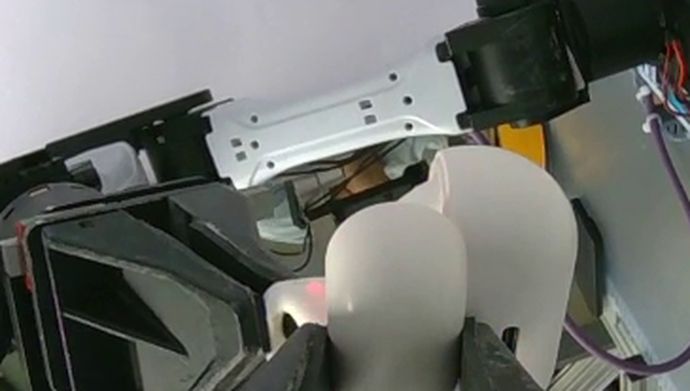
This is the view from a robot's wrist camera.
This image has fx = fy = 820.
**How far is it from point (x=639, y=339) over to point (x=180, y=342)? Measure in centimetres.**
Roughly 77.3 centimetres in a straight line.

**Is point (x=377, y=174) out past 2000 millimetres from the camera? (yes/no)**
No.

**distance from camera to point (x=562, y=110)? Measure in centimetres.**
Depth: 52.5 centimetres.

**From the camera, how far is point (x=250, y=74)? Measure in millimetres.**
Around 882 millimetres.

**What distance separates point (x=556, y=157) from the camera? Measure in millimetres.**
The camera is 970 millimetres from point (x=556, y=157).

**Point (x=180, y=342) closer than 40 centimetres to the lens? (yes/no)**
Yes.

